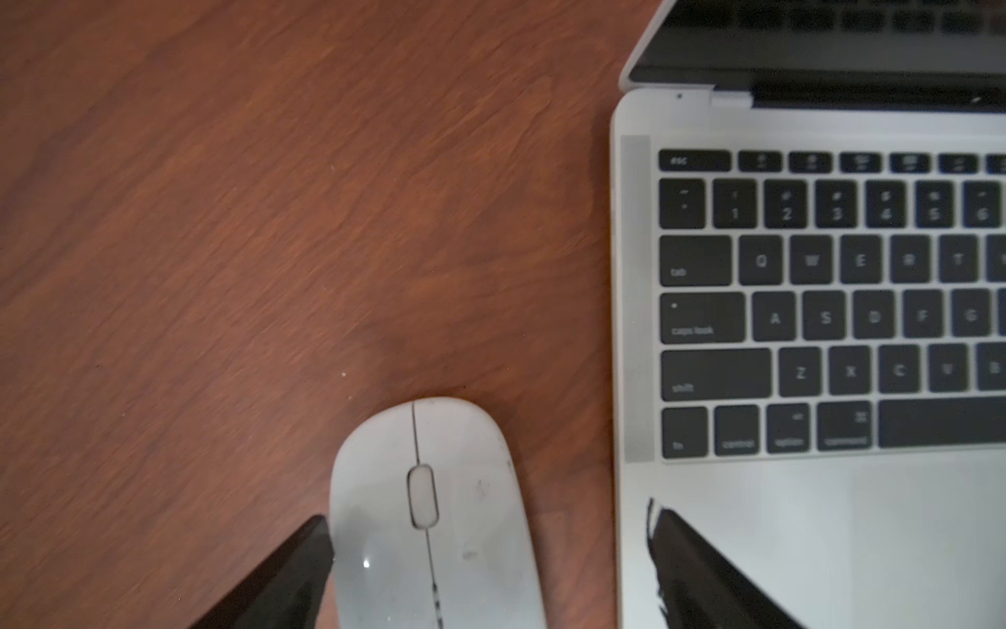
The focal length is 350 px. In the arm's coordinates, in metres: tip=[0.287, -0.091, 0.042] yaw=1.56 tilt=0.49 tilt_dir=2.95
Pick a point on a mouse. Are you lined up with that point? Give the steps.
Mouse: pixel (435, 564)
Going straight down, the gripper lands at: (491, 502)
Offset right in the picture ≈ -0.017 m
Offset up in the picture ≈ -0.013 m
Picture right, in the arm's axes = (cos(yaw), sin(yaw)) = (cos(1.56), sin(1.56)) = (0.011, 1.000)
Picture up, in the arm's axes = (-sin(yaw), cos(yaw)) = (-1.000, 0.011)
Move = offset right * picture right + offset up * picture up = -0.017 * (0.011, 1.000) + (-0.013) * (-1.000, 0.011) = (0.013, -0.017) m
Goal = tip + move = (0.287, -0.091) + (0.013, -0.017) = (0.300, -0.108) m
Distance to move = sqrt(0.013^2 + (-0.017)^2) = 0.021 m
Lined up (within 0.02 m)? 0.021 >= 0.02, so no
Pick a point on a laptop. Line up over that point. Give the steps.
Laptop: pixel (808, 123)
Going straight down, the gripper lands at: (491, 502)
Offset right in the picture ≈ 0.116 m
Offset up in the picture ≈ 0.119 m
Picture right, in the arm's axes = (cos(yaw), sin(yaw)) = (cos(1.56), sin(1.56)) = (0.011, 1.000)
Picture up, in the arm's axes = (-sin(yaw), cos(yaw)) = (-1.000, 0.011)
Move = offset right * picture right + offset up * picture up = 0.116 * (0.011, 1.000) + 0.119 * (-1.000, 0.011) = (-0.118, 0.117) m
Goal = tip + move = (0.287, -0.091) + (-0.118, 0.117) = (0.169, 0.026) m
Distance to move = sqrt((-0.118)^2 + 0.117^2) = 0.166 m
Lined up already (within 0.02 m)? 0.166 >= 0.02, so no
